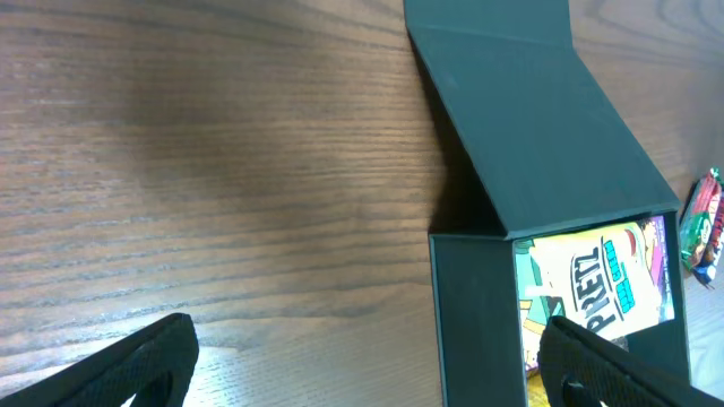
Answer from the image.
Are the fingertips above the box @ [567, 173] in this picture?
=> No.
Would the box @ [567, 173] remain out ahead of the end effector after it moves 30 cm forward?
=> no
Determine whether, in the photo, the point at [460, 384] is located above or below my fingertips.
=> In the photo, the point at [460, 384] is below the fingertips.
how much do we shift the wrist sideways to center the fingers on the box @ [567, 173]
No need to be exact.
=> 14 cm right, more or less.
